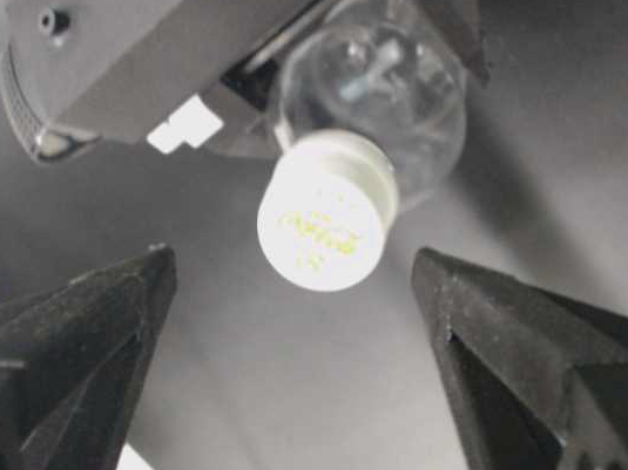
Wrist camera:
Relative to the camera, the cap @ x=323, y=231 sits at a depth of 7 in.
Relative to the camera, the spot at pixel x=416, y=181 sits at a depth of 10 in.
Comparing the spot at pixel x=353, y=16 with the spot at pixel x=76, y=137, the object at greater depth is the spot at pixel x=353, y=16.
When the spot at pixel x=299, y=14 and the spot at pixel x=136, y=347 are compared by camera distance, the farther is the spot at pixel x=299, y=14.
The image puts the spot at pixel x=2, y=118 at a depth of 16 in.
From where the picture was taken, the spot at pixel x=221, y=238 is about 17 in away.
